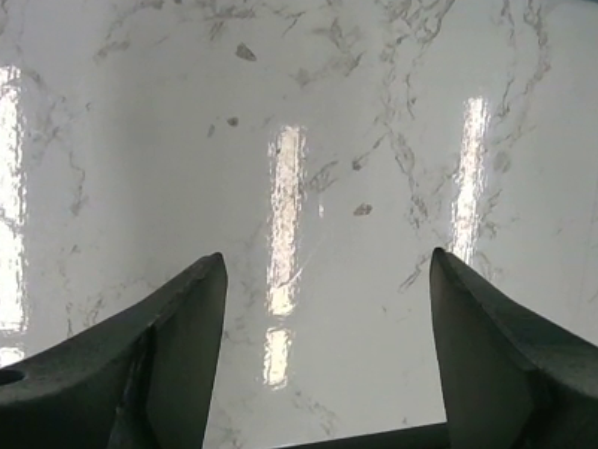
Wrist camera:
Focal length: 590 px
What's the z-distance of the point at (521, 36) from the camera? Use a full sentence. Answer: In camera coordinates, the point at (521, 36) has a depth of 0.325 m.
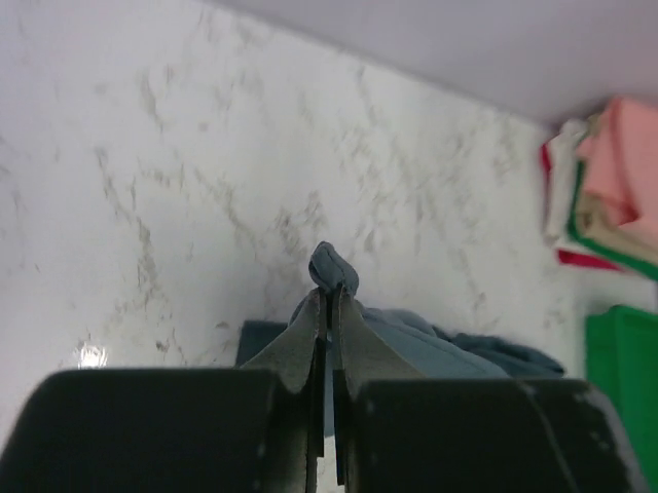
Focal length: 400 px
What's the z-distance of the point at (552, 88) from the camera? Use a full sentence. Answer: In camera coordinates, the point at (552, 88) has a depth of 0.610 m.
